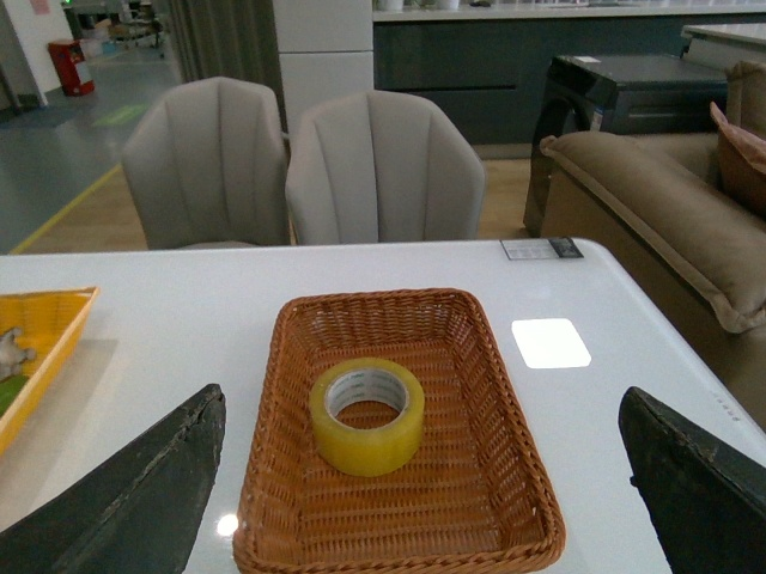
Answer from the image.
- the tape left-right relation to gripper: left
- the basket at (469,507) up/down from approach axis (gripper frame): down 0.31 metres
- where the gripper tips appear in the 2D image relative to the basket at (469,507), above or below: above
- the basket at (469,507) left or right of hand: right
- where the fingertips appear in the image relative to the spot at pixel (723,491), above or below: above
